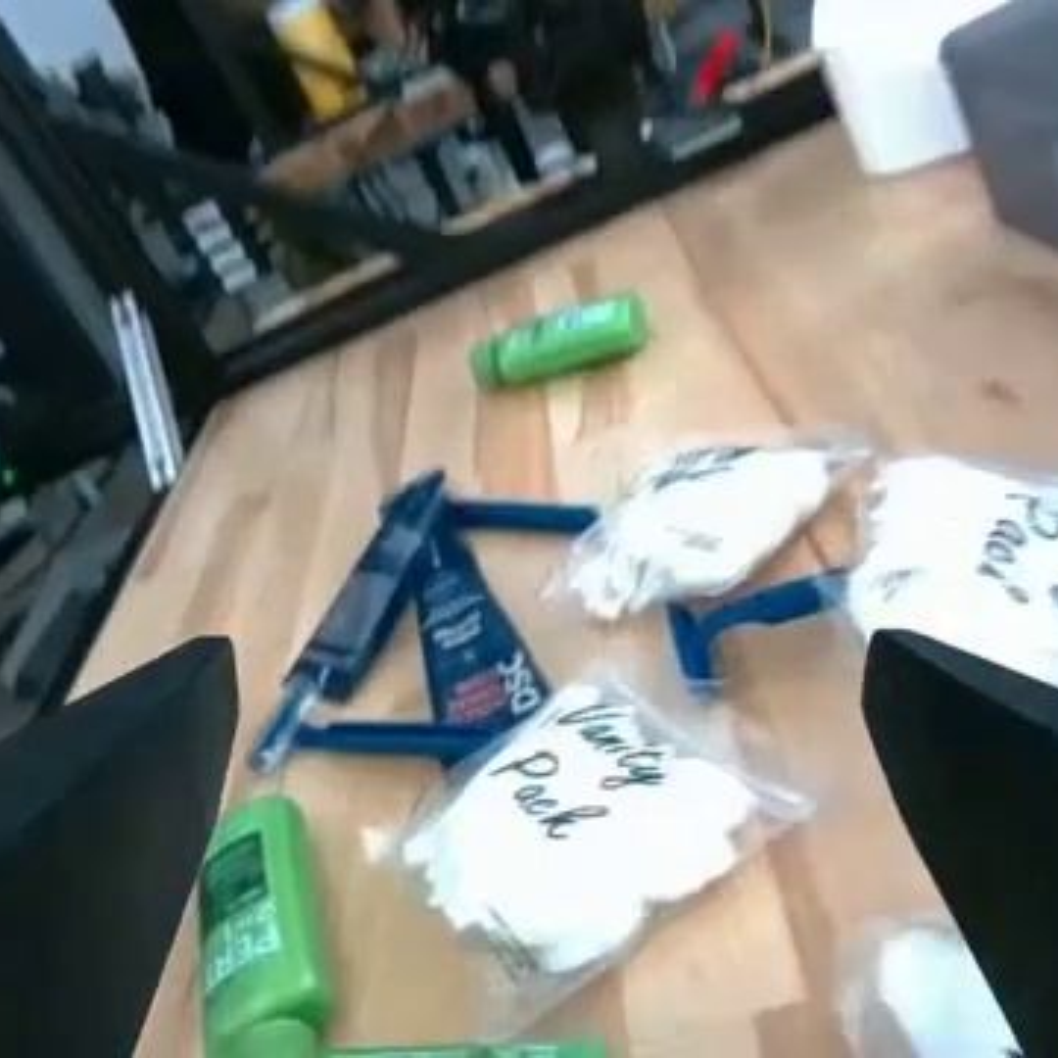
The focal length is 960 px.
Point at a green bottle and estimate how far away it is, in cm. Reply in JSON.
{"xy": [263, 912], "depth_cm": 27.5}
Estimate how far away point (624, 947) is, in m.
0.245
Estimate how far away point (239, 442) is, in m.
0.673
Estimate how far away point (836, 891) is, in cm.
23.2
